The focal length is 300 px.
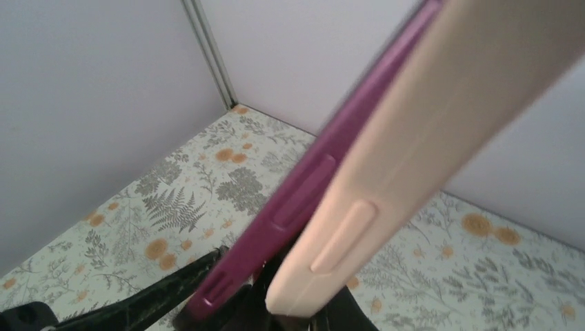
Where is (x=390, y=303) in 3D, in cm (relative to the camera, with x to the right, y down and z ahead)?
(12.8, 18.0, 39.2)

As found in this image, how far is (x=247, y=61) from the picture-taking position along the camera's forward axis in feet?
2.181

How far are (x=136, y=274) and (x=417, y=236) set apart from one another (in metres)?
0.459

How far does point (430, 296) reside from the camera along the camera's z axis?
38.8cm

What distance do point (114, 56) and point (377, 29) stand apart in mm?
505

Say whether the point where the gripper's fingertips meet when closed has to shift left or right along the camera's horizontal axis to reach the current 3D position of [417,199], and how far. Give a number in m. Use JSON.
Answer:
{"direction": "right", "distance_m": 0.016}

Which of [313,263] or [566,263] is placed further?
[566,263]

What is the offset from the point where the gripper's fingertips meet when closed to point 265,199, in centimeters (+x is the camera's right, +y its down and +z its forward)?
(-5.5, 2.5, 45.7)

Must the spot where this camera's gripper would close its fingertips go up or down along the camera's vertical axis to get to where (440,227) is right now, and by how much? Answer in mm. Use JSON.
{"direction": "down", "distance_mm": 57}

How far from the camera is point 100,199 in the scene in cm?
67.7

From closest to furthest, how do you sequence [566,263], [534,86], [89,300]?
[534,86] → [566,263] → [89,300]

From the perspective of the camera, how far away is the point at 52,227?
628mm

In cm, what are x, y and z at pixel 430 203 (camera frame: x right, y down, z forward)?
(22.5, 5.7, 48.3)

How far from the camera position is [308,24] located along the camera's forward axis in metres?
0.469

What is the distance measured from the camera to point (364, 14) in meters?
0.390

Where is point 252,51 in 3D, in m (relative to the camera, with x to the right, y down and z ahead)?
(-0.088, -0.247, 0.624)

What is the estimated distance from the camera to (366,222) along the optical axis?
1.87 inches

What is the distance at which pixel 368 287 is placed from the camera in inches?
16.21

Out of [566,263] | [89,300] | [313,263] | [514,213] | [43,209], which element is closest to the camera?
[313,263]

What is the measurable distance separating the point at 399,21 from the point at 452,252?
32.3 centimetres

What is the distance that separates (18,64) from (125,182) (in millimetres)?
307

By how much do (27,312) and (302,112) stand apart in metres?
0.570

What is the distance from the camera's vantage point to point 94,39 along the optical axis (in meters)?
0.547

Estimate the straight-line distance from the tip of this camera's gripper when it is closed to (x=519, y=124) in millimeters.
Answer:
375

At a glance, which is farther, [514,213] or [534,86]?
[514,213]

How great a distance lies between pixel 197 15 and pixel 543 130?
26.05 inches

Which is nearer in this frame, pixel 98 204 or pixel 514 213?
pixel 514 213
